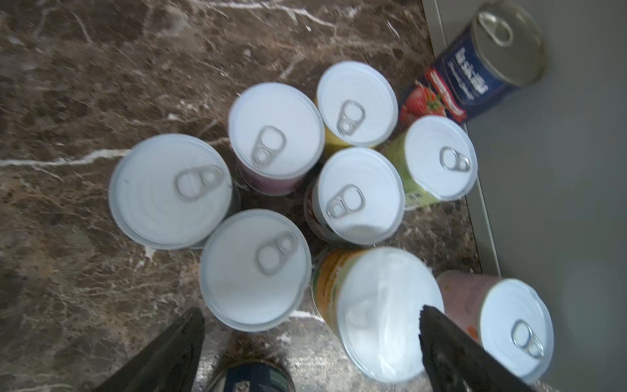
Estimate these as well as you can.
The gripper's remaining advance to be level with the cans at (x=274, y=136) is 11.3 centimetres.
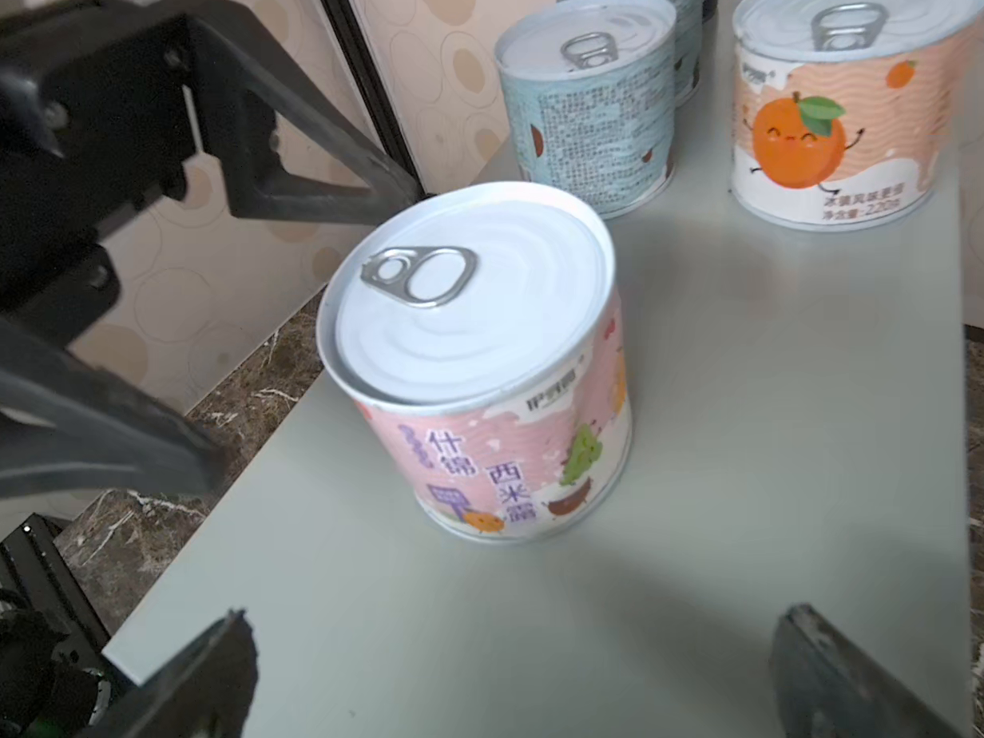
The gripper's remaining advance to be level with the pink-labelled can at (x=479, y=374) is 3.7 centimetres.
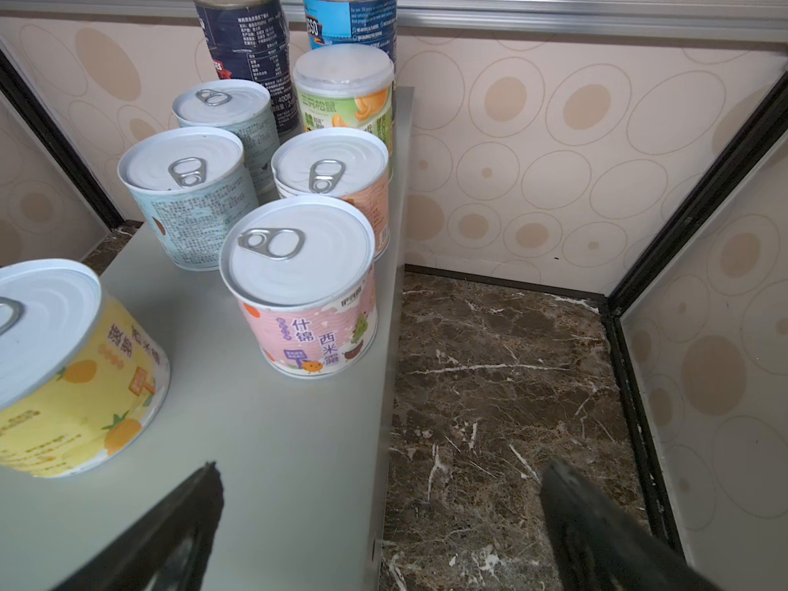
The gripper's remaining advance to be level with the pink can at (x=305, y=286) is 7.2 centimetres.
